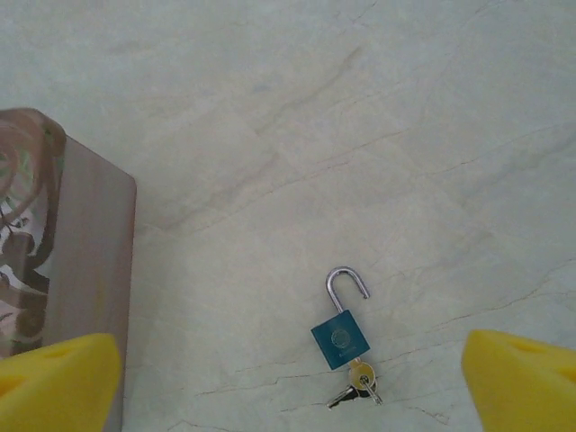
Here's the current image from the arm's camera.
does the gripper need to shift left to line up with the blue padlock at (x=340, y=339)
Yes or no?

No

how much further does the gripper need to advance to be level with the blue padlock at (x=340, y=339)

The blue padlock at (x=340, y=339) is 77 mm ahead.

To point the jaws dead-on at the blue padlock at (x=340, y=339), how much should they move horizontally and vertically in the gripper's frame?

Move the gripper 29 mm right and 74 mm down.

